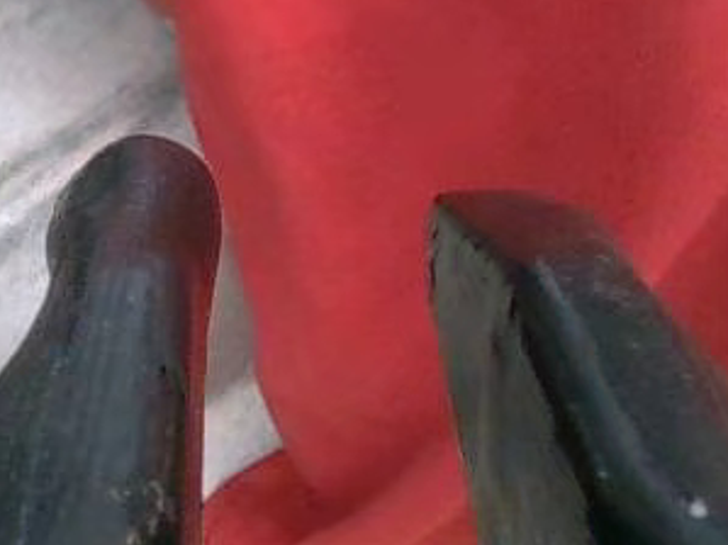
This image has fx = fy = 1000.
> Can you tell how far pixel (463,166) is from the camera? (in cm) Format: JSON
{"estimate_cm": 25.7}
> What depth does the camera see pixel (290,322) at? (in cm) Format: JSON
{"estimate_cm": 34.2}
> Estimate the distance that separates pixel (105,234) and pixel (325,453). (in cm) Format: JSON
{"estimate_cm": 34.3}
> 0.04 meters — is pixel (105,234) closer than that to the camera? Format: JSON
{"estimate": false}
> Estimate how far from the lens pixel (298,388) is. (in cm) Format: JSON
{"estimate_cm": 38.0}
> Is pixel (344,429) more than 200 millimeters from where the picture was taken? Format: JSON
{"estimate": true}
